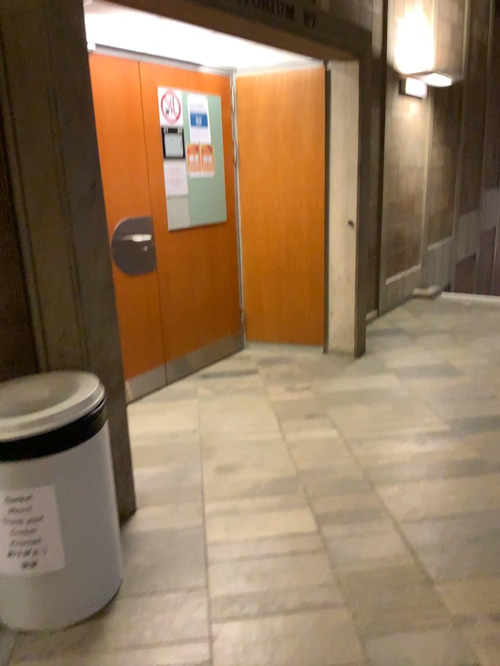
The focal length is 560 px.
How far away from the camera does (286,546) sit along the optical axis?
2.16 m

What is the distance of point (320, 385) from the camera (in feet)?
12.6

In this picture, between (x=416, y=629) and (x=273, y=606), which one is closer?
(x=416, y=629)

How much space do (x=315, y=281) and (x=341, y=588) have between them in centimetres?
260

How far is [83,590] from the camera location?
1785 mm

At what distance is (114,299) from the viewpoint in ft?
11.1

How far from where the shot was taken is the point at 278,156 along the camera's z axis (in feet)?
13.4

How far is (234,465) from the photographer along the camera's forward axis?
2.81m

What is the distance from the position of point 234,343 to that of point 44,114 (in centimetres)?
280

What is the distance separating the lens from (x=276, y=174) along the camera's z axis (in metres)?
4.11

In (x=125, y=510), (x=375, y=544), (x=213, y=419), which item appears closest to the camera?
(x=375, y=544)

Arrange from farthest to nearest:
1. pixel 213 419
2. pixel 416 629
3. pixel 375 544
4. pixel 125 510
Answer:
pixel 213 419, pixel 125 510, pixel 375 544, pixel 416 629

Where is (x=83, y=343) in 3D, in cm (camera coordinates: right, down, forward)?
(-63, 7, 211)

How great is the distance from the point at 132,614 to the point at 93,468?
53cm

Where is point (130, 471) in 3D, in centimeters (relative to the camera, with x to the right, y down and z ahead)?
(-51, 62, 237)

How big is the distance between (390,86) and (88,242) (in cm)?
381

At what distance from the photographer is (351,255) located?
13.5 ft

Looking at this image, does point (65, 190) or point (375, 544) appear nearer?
point (65, 190)

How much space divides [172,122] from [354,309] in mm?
1890

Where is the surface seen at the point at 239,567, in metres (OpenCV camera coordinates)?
(-0.03, 0.90, 2.06)

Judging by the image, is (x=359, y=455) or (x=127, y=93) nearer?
(x=359, y=455)

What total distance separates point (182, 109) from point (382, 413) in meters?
2.35

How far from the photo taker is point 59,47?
1.87 metres
